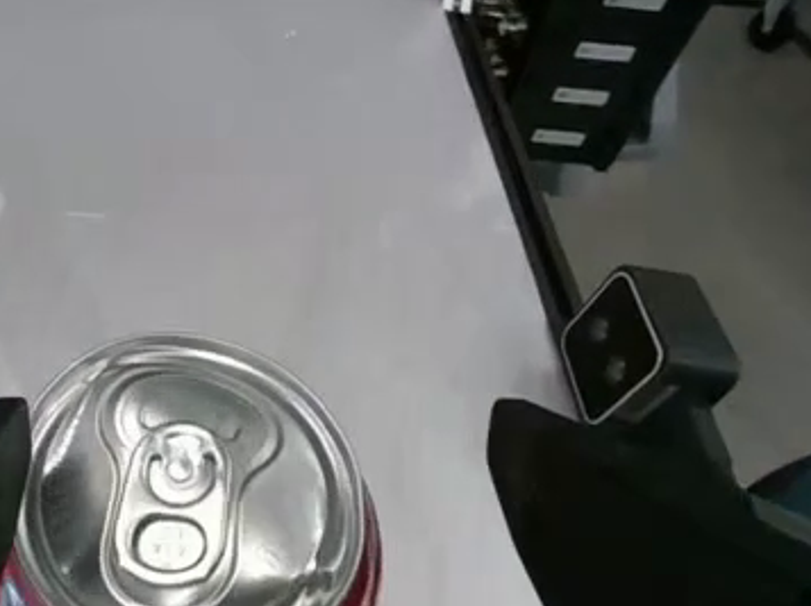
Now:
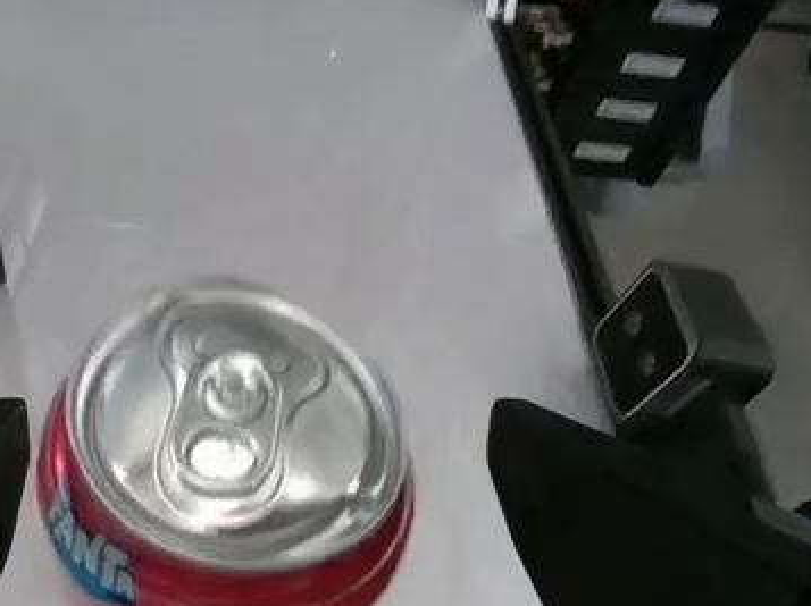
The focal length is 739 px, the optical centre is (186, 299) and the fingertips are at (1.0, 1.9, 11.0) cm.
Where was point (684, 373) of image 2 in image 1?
[654, 379]
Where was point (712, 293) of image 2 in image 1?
[678, 297]
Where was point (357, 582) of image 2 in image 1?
out of view
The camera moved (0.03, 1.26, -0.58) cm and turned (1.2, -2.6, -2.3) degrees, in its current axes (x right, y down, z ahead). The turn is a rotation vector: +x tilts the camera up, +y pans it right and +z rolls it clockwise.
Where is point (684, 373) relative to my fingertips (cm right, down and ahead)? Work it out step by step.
Same point in image 1: (654, 379)
Lens distortion: small
Corrected for the turn = (654, 379) rotated by (-1.2, 2.6, 2.3) degrees = (700, 417)
Parallax in y = 417 - 373 = 44 px
Pixels from centre = 417 - 299 = 118 px
Depth = (focal length * move down - pixels from centre * move ahead) / parallax = (739 * 1.26 - 118 * (-0.58)) / 44 = (931.14 - (-68.44)) / 44 = 999.58 / 44 = 22.7 cm
Right of the camera: about 15.5 cm
Down from the camera: about 2.3 cm
From the fingertips = (right, down, depth) - fingertips = (15.5, 2.3, 22.7) - (1.0, 1.9, 11.0) = (14.5, 0.4, 11.7) cm
Would closing now pinch that exact spot? no
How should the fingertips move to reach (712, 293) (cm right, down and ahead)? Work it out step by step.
Same point in image 1: (678, 297)
Lens distortion: small
Corrected for the turn = (678, 297) rotated by (-1.2, 2.6, 2.3) degrees = (728, 334)
Parallax in y = 334 - 293 = 41 px
Pixels from centre = 334 - 299 = 35 px
Depth = (focal length * move down - pixels from centre * move ahead) / parallax = (739 * 1.26 - 35 * (-0.58)) / 41 = (931.14 - (-20.3)) / 41 = 951.44 / 41 = 23.2 cm
Right of the camera: about 16.7 cm
Down from the camera: about -0.2 cm
From the fingertips = (right, down, depth) - fingertips = (16.7, -0.2, 23.2) - (1.0, 1.9, 11.0) = (15.7, -2.1, 12.2) cm
Would closing now pinch that exact spot? no
